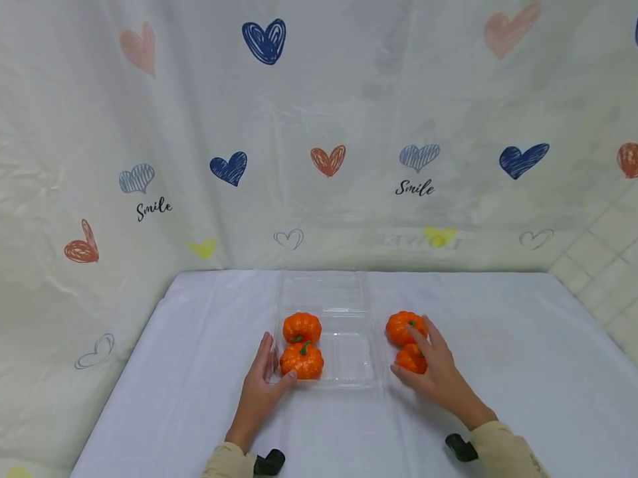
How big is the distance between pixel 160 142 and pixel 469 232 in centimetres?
74.0

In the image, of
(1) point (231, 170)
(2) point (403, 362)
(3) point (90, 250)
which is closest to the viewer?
(3) point (90, 250)

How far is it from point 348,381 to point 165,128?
63.3cm

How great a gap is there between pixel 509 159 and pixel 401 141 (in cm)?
22.7

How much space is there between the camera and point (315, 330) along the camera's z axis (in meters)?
0.626

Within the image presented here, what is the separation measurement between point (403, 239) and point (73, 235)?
708 millimetres

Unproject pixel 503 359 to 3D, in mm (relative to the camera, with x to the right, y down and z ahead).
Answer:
(365, 266, 641)

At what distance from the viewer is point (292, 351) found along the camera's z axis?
599 millimetres

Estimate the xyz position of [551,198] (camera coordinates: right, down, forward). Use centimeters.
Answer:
(51.0, -9.8, 71.7)

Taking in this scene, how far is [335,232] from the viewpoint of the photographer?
0.825 meters

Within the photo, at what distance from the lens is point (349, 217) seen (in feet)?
2.617

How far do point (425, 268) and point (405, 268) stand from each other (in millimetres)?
55

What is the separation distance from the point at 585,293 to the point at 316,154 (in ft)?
2.342

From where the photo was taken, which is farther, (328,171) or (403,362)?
(328,171)

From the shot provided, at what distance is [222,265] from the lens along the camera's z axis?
2.798ft

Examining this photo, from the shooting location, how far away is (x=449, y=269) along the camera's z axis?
0.891m

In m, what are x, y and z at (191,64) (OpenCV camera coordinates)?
(-0.215, -0.327, 0.515)

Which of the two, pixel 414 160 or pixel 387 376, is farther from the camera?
pixel 414 160

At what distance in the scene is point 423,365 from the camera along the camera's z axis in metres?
0.564

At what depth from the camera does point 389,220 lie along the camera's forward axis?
807 mm

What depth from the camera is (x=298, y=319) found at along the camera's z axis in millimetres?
628

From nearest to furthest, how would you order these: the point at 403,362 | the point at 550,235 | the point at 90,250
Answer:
the point at 90,250
the point at 403,362
the point at 550,235

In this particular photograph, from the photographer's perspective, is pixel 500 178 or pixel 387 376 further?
pixel 500 178
